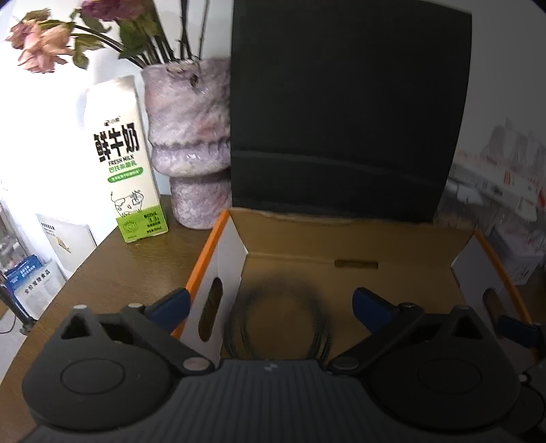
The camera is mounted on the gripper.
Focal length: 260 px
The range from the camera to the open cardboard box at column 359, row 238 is 28.8 cm.
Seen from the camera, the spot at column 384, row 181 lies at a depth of 26.1 cm.
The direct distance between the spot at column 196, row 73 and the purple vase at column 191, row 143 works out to 8.5 cm.
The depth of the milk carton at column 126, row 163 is 28.4 cm.
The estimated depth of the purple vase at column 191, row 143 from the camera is 27.9 cm.
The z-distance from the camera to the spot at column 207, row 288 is 21.6 cm.
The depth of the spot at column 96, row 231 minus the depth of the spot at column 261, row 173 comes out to 35.6 cm.
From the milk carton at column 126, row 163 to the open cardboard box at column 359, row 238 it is 30.5 cm.
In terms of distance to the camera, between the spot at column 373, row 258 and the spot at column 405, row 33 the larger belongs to the spot at column 373, row 258.
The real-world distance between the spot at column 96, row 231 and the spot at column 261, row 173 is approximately 64.3 cm.
